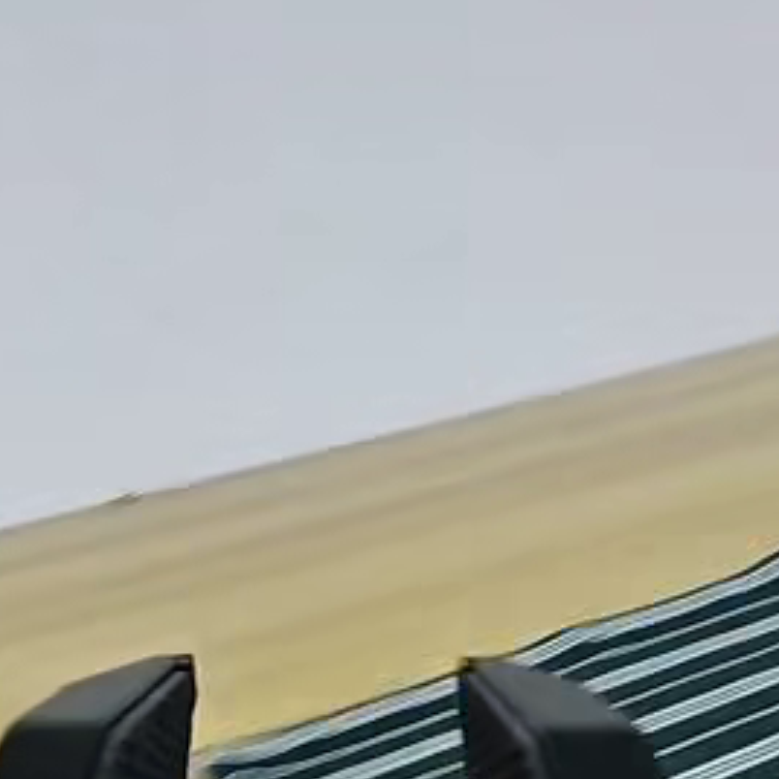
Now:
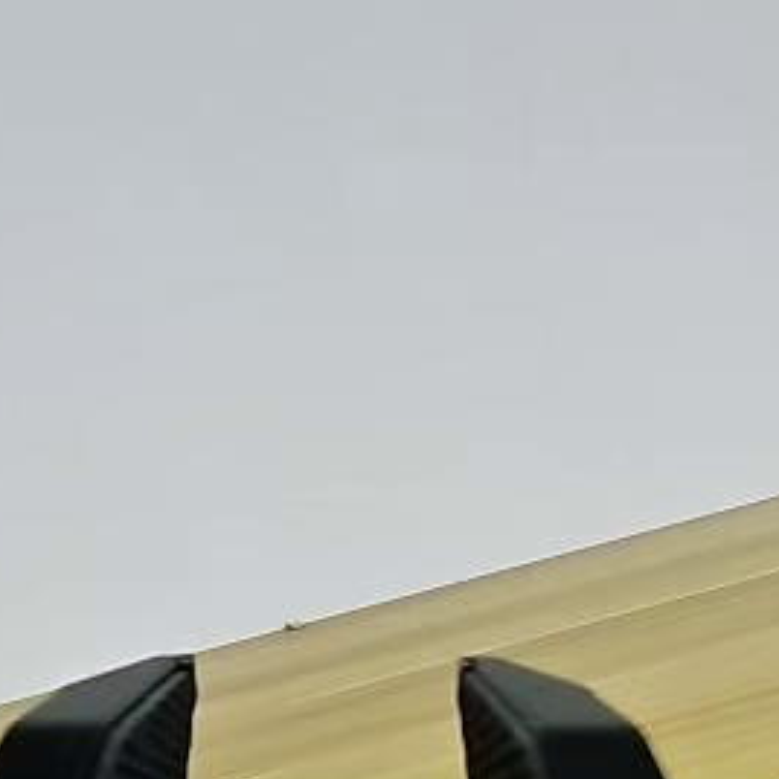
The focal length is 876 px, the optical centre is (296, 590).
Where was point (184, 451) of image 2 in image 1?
out of view
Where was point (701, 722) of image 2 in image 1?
[505, 572]
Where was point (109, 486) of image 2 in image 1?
out of view
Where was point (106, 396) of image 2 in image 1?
out of view
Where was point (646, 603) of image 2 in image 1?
[470, 471]
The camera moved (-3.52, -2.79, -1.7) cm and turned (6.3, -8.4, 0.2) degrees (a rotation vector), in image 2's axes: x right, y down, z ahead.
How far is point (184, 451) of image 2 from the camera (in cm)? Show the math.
Match in image 1: out of view, so can't triangulate
Depth by eye ≈ 75.9 cm
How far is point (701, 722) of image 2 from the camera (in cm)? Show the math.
Match in image 1: (505, 572)
Lens distortion: small
Corrected for the turn = (505, 572) rotated by (-6.3, 8.4, -0.2) degrees = (648, 669)
Disparity in x = 648 - 701 = -53 px
Pixels from centre = 648 - 296 = 352 px
Depth = (focal length · move right - pixels from centre · move ahead) / disparity = (876 · (-3.52) - 352 · (-1.7)) / (-53) = (-3083.52 - (-598.4)) / (-53) = -2485.12 / (-53) = 46.9 cm
